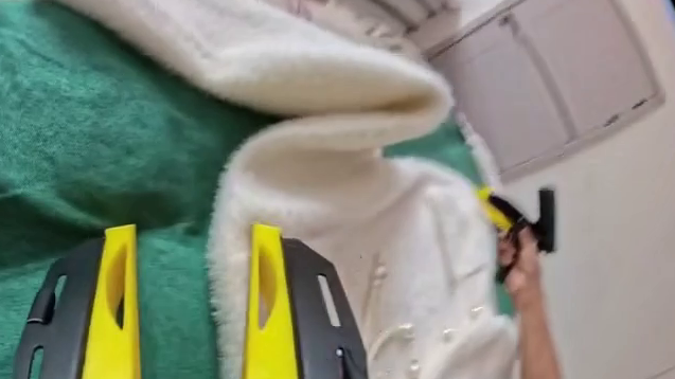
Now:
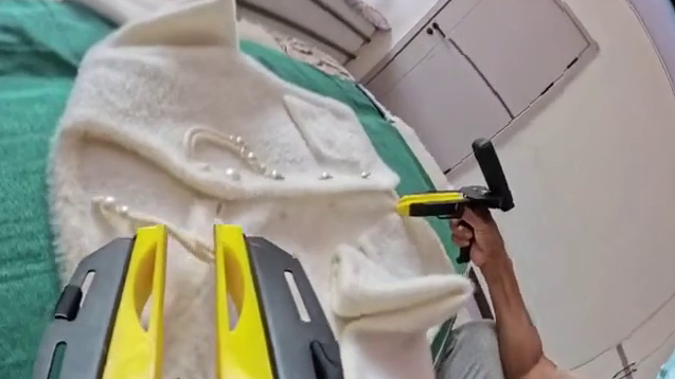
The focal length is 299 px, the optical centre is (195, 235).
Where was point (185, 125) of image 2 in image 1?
out of view
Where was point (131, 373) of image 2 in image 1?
moved
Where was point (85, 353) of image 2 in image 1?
moved
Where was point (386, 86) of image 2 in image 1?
[448, 66]
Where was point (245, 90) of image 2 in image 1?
[384, 231]
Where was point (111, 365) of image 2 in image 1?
moved
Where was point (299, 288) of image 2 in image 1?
moved
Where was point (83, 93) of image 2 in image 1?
out of view
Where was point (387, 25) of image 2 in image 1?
[457, 4]
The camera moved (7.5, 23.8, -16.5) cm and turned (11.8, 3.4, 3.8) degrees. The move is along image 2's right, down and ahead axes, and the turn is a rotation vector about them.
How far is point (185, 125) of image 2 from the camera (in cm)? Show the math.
Match in image 1: out of view, so can't triangulate
Depth by eye ≈ 30.3 cm
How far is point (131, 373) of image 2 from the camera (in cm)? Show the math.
Match in image 1: it moved, so can't triangulate
Depth by eye ≈ 6.9 cm
